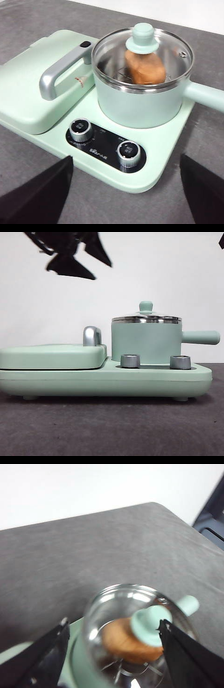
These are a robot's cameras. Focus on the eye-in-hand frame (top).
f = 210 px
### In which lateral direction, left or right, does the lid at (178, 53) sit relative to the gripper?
From what I can see, right.

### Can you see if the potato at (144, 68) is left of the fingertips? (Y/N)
N

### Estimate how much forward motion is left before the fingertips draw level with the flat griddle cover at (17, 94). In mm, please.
236 mm forward.

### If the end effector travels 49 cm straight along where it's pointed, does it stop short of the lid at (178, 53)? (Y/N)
N

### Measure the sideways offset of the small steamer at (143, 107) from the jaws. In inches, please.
Around 1.0 in right.

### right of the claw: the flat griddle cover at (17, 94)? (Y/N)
N

